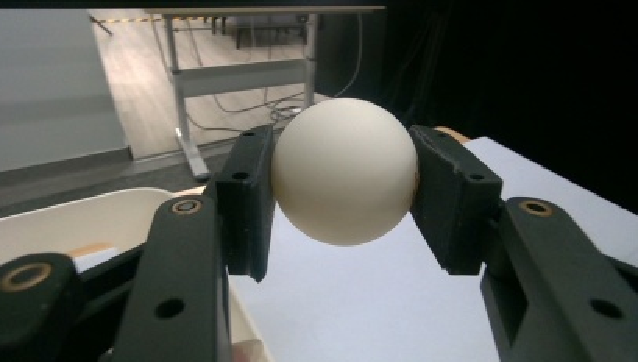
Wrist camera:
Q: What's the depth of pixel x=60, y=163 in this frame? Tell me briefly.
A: Roughly 162.7 cm.
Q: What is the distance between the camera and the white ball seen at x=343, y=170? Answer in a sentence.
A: The depth is 9.4 cm.
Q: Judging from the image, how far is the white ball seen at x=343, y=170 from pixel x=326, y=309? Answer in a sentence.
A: They're about 27.1 cm apart.
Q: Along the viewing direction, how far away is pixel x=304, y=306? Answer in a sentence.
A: It's roughly 33.3 cm from the lens.
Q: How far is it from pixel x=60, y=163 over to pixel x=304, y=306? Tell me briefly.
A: 180.4 cm
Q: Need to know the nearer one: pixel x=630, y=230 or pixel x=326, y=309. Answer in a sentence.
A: Pixel x=326, y=309 is in front.
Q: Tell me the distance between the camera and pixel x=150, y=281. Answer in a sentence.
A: The depth is 5.5 cm.
